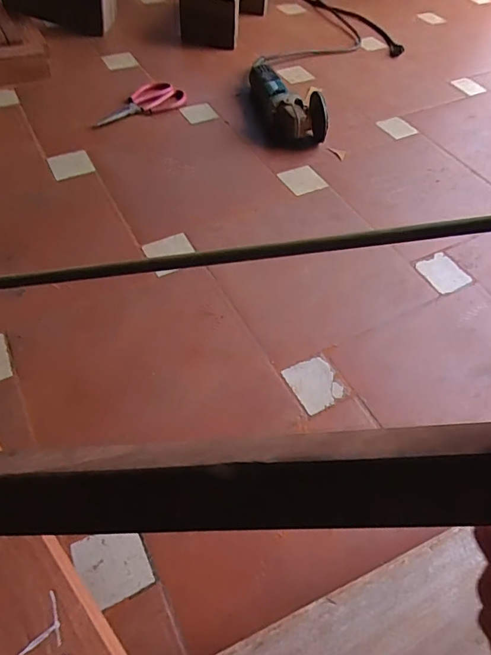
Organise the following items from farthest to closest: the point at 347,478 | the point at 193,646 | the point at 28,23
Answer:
the point at 28,23, the point at 193,646, the point at 347,478

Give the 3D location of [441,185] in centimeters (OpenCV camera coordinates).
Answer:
(37.5, -27.1, 83.8)

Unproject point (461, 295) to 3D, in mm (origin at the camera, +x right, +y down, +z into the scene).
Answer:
(333, -50, 676)

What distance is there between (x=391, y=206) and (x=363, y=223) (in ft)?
0.221

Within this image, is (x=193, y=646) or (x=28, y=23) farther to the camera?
(x=28, y=23)

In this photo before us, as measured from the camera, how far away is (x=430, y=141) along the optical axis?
36.63 inches

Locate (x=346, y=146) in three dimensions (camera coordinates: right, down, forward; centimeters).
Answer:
(20.3, -36.4, 87.9)

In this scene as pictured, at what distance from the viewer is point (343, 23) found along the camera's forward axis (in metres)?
1.206

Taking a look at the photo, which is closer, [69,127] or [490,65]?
[69,127]

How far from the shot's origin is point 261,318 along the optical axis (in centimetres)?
62.3

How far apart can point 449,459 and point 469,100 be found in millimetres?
1157

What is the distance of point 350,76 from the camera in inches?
42.15

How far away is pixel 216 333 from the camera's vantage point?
618 mm

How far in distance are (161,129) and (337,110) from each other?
38.2 centimetres

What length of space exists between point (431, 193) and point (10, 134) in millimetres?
855

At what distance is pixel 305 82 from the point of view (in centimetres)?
104.2

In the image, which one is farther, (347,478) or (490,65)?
(490,65)

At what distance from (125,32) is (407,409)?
45.76 inches

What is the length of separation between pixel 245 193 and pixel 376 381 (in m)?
0.402

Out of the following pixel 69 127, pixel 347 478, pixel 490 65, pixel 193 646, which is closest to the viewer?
pixel 347 478

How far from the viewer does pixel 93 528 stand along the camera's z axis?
0.617ft

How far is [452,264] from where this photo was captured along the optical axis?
0.713 m

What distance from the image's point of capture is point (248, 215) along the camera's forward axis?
741 mm
